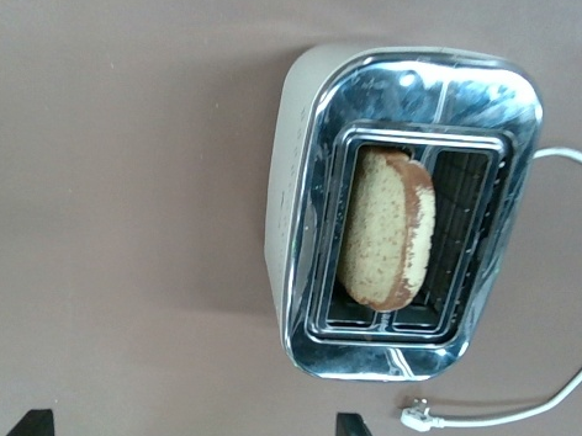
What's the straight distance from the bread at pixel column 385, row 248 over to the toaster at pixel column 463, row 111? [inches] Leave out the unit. 3.8
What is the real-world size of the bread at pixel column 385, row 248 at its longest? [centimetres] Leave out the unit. 10.6
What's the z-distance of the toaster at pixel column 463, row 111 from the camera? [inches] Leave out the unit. 11.6
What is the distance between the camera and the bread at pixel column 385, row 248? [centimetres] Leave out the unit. 30.7
